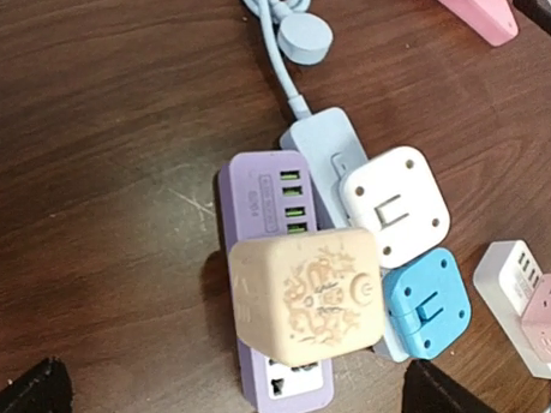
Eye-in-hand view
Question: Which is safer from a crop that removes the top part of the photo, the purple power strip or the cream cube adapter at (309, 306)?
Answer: the cream cube adapter

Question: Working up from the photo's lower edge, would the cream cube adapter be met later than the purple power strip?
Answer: no

